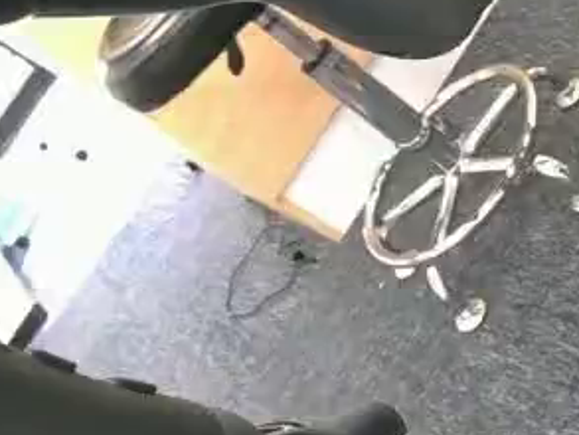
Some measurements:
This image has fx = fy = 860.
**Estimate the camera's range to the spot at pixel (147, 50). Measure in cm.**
roughly 86.1 cm

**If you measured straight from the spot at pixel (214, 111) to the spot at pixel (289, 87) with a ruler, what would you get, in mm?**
roughly 124 mm

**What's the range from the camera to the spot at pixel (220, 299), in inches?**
roughly 67.1 in

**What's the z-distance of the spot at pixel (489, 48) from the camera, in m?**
roughly 1.277 m

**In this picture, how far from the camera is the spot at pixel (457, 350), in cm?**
roughly 100.0 cm

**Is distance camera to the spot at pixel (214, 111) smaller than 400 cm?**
yes

